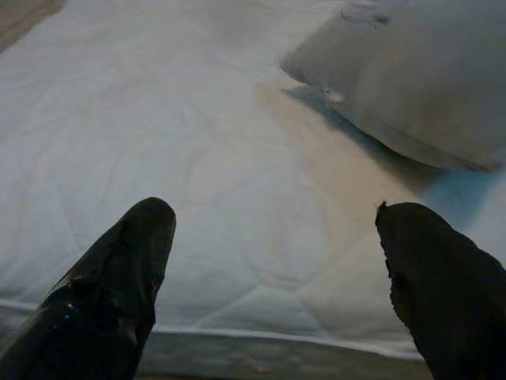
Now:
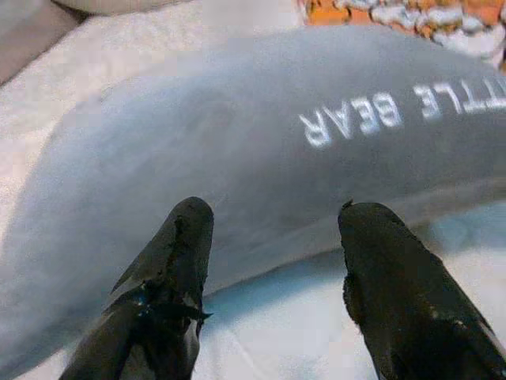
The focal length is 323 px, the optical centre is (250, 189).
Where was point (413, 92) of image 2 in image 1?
out of view
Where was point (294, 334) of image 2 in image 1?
hidden
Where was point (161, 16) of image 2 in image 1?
out of view
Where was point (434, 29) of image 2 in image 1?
out of view
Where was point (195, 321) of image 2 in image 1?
on the gripper
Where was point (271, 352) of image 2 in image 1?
hidden
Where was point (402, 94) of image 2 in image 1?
out of view
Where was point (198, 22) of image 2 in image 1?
out of view
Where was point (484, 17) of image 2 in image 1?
out of view
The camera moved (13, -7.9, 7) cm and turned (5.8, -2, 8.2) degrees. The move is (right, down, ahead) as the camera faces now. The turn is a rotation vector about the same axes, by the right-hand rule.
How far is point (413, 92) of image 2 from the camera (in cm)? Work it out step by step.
In image 1: out of view, so can't triangulate
Depth by eye ≈ 20.0 cm
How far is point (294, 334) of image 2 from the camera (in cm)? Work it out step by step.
In image 1: hidden, so can't triangulate
Depth by eye ≈ 24.4 cm
